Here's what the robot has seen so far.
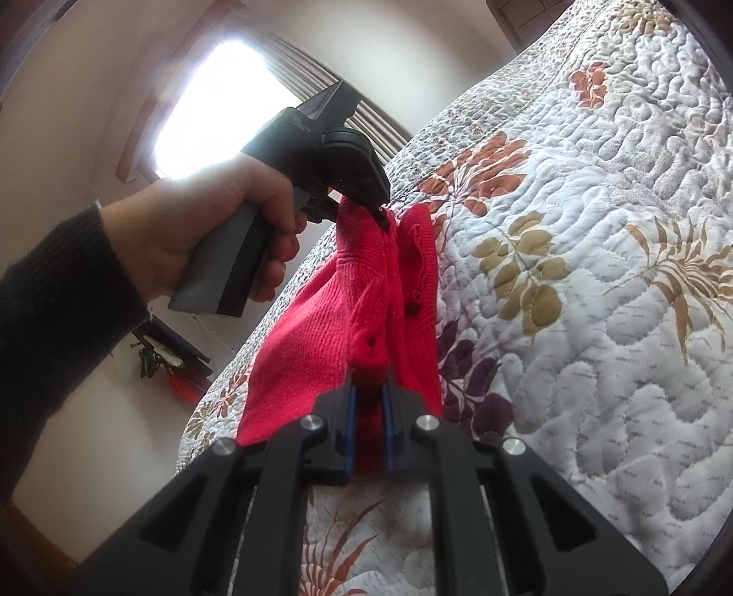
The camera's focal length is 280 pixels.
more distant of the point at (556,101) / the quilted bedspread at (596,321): The point at (556,101)
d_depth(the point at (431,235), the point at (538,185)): 0.069 m
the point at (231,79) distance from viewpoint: 1.463 m
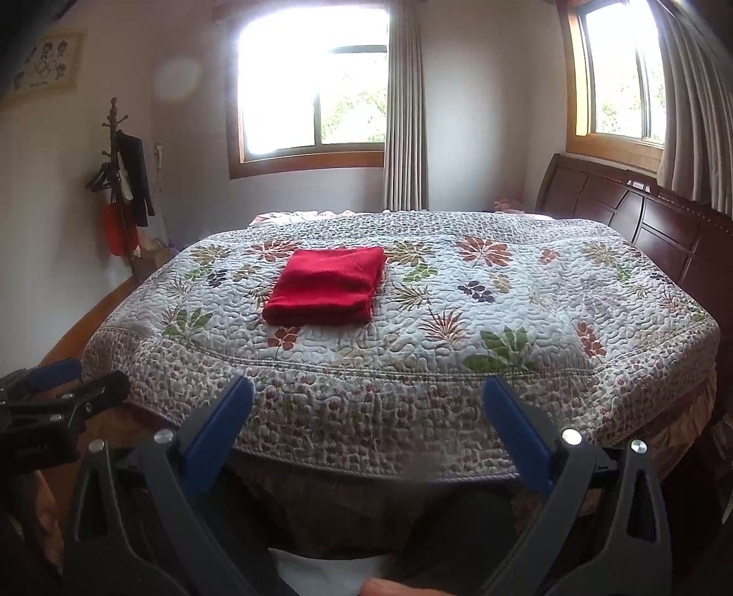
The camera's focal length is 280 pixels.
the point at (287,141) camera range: 2.159 m
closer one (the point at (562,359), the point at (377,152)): The point at (562,359)
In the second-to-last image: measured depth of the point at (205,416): 0.634 m
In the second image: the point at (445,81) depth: 1.657 m
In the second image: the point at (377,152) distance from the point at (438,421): 2.254 m
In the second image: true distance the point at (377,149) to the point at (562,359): 2.261 m
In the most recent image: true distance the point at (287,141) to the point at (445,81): 1.462 m
